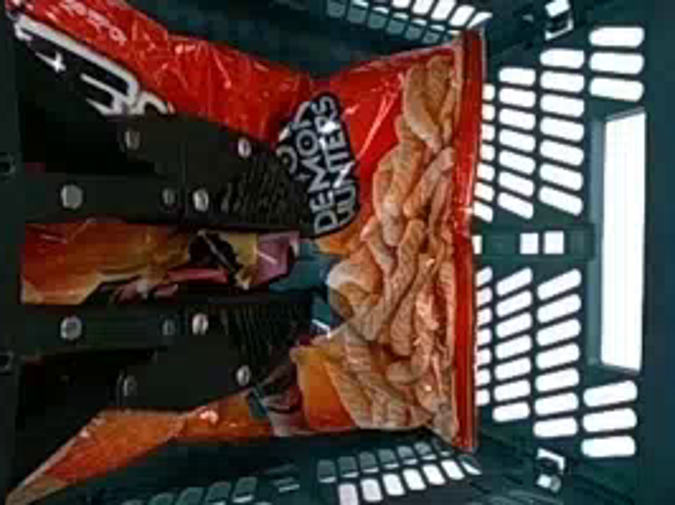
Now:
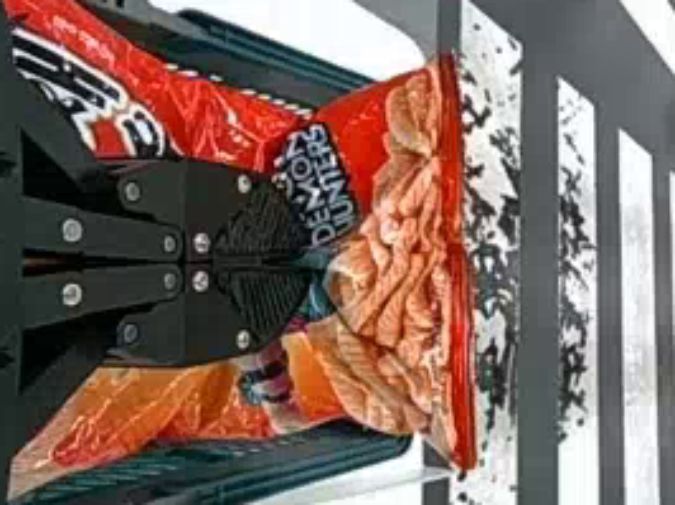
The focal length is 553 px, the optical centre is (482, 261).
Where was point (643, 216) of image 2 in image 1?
out of view
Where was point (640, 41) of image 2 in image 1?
out of view
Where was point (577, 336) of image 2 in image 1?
out of view
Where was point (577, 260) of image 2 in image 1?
out of view
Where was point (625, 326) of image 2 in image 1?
out of view
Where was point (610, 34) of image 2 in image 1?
out of view
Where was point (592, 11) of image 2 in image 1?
out of view
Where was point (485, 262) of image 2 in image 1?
out of view
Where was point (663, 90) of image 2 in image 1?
out of view
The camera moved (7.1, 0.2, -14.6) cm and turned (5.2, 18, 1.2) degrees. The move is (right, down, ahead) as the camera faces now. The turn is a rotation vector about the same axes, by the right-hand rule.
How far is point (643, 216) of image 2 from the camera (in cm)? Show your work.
Same point in image 1: out of view, so can't triangulate
Depth by eye ≈ 338.0 cm
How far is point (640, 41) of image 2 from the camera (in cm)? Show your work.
Same point in image 1: out of view, so can't triangulate
Depth by eye ≈ 358.6 cm
